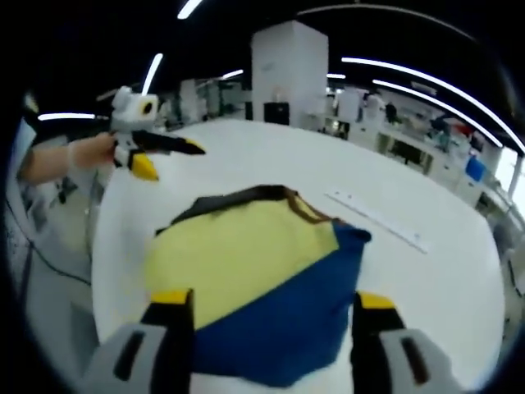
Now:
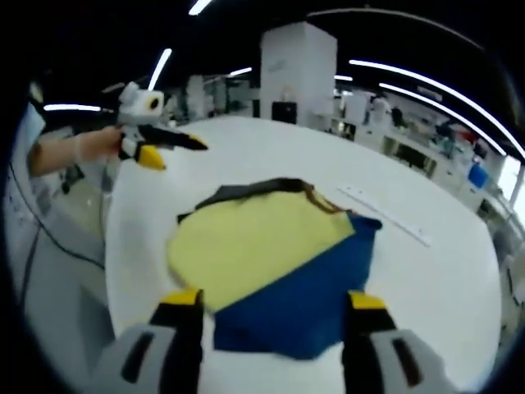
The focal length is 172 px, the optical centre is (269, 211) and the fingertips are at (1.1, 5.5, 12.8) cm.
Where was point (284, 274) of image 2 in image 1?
[265, 291]
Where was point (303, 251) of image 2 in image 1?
[285, 265]
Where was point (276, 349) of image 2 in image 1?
[253, 376]
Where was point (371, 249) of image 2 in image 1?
[358, 264]
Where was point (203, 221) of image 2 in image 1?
[181, 235]
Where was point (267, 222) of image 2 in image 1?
[244, 235]
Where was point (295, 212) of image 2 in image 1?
[277, 222]
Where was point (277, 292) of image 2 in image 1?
[258, 311]
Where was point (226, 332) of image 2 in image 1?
[203, 355]
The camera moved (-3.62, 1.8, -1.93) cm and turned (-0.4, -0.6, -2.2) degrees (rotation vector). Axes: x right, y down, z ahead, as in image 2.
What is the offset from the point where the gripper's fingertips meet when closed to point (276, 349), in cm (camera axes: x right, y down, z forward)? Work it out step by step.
Same point in image 1: (253, 376)
Lens distortion: too large to triangulate
Depth by eye ≈ 14.4 cm
Right of the camera ≈ 0.8 cm
Down from the camera ≈ 15.1 cm
Offset = (right, down, depth) − fingertips = (0.8, 15.1, 14.4) − (1.1, 5.5, 12.8) = (-0.3, 9.6, 1.6) cm
Would closing now pinch that exact spot? no
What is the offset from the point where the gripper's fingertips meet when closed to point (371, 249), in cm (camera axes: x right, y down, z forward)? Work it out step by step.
Same point in image 1: (358, 264)
Lens distortion: noticeable, but triangulation still works here
Corrected for the turn = (358, 264) rotated by (0.4, 0.6, 2.2) degrees = (358, 266)
Disparity in y = 266 − 249 = 17 px
Pixels from centre = 266 − 211 = 55 px
Depth = (focal length × move down − pixels from centre × move ahead) / disparity = (172 × 1.8 − 55 × (-1.93)) / 17 = (309.6 − (-106.15)) / 17 = 415.75 / 17 = 24.5 cm
Right of the camera ≈ 16.8 cm
Down from the camera ≈ 6.4 cm
Offset = (right, down, depth) − fingertips = (16.8, 6.4, 24.5) − (1.1, 5.5, 12.8) = (15.7, 0.9, 11.7) cm
Would closing now pinch that exact spot? no
